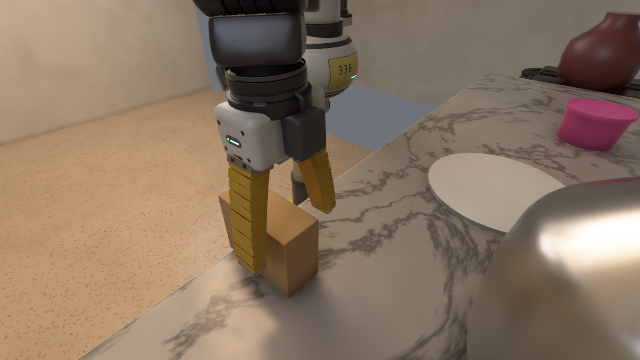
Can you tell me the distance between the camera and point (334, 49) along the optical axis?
0.86 m

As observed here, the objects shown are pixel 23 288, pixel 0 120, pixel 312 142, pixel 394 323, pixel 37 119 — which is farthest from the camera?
pixel 37 119

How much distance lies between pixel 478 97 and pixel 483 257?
0.74 meters

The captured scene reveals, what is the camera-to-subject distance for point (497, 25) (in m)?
2.67

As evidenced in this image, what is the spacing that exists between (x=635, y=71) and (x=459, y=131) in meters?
0.84

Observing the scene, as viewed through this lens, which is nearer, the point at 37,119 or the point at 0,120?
the point at 0,120

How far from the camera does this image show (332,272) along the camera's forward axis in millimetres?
410

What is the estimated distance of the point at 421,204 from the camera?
1.745 feet

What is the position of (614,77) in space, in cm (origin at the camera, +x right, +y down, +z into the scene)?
(105.3, -36.7, 105.6)

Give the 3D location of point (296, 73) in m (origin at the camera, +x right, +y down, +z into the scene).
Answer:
(-0.017, -0.078, 0.216)

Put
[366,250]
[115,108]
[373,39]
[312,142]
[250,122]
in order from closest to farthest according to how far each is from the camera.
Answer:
1. [250,122]
2. [312,142]
3. [366,250]
4. [115,108]
5. [373,39]

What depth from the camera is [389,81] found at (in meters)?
3.60

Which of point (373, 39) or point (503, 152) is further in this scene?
point (373, 39)

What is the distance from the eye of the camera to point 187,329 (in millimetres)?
344

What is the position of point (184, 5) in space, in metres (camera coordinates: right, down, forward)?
(-1.462, -1.882, 3.184)

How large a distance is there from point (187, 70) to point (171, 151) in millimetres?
1483

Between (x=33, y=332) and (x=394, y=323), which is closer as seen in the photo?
(x=394, y=323)

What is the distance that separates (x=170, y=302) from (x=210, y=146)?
92.41 inches

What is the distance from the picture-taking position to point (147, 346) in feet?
1.07

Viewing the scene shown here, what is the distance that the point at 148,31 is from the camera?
3022 millimetres

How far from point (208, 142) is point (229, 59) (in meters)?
2.59

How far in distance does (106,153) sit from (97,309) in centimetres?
157.4

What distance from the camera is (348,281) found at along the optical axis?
39.8 cm
